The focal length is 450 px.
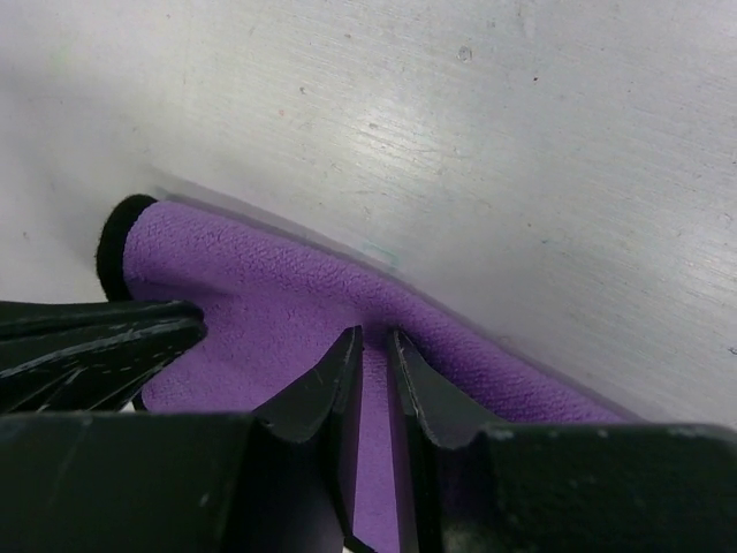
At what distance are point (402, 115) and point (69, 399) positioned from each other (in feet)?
0.423

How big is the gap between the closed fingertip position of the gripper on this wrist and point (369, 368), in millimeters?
17

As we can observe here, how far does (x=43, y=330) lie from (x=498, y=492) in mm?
140

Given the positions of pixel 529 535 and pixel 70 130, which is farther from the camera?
pixel 70 130

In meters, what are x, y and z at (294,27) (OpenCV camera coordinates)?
(-0.023, -0.070, 0.123)

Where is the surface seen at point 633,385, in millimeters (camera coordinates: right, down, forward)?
(74, 29, 129)

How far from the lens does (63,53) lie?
16.2cm

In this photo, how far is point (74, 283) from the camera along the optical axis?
0.228 metres

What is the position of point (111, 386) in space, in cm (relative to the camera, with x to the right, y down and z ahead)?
(-8.6, 3.3, 14.4)

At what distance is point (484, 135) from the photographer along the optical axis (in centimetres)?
11.5

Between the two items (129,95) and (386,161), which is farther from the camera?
(129,95)

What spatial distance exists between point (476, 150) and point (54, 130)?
0.172 m

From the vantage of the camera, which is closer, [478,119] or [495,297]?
[478,119]

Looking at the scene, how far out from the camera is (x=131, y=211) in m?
0.166

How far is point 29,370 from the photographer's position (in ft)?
0.390

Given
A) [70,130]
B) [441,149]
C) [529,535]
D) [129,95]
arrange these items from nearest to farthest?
[529,535] → [441,149] → [129,95] → [70,130]

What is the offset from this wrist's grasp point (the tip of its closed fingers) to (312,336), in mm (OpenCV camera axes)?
(-22, 2, 16)

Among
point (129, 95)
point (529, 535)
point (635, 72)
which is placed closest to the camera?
point (529, 535)

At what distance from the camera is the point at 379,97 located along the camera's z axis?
12.2 centimetres

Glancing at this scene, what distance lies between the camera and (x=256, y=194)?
0.155 m

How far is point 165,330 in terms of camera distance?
0.470 feet

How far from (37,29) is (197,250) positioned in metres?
0.100

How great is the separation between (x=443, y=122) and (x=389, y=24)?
28mm

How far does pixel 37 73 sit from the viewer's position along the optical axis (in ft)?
0.563

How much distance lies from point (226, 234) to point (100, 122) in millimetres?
70

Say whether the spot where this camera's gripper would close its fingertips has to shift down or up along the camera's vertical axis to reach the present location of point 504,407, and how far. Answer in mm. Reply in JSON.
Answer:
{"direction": "down", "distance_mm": 21}

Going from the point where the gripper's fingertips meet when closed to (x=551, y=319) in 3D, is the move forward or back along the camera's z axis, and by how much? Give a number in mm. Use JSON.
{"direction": "back", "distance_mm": 19}
